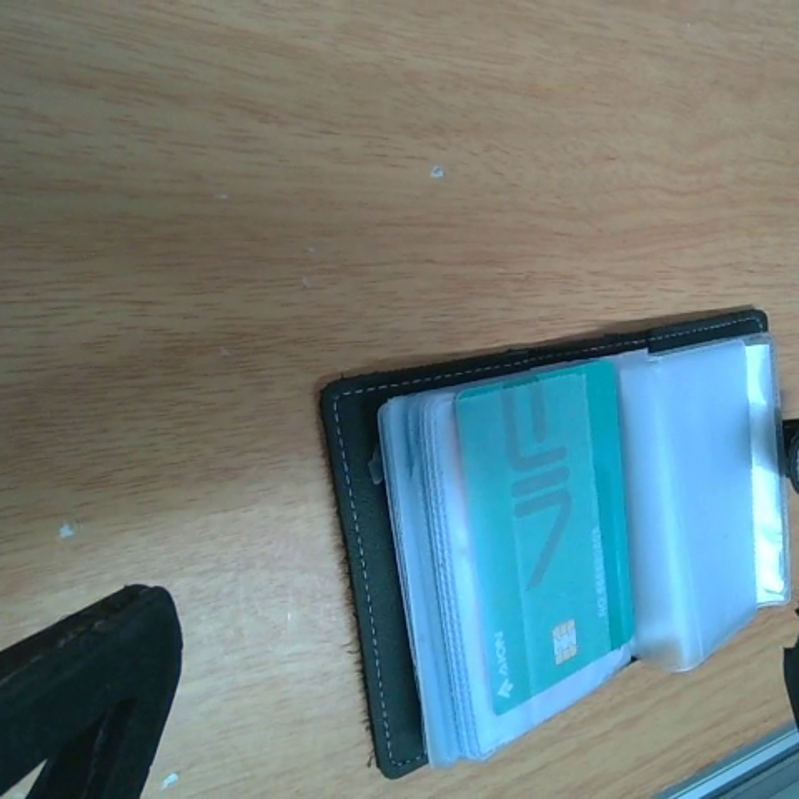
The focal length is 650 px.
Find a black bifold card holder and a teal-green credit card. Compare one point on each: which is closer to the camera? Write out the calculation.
Black bifold card holder: at (646, 406), depth ≈ 18.9 cm
Teal-green credit card: at (540, 433), depth ≈ 16.8 cm
Comparison: 16.8 < 18.9
Answer: teal-green credit card
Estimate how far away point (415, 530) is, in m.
0.154
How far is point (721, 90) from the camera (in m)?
0.209
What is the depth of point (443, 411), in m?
0.152
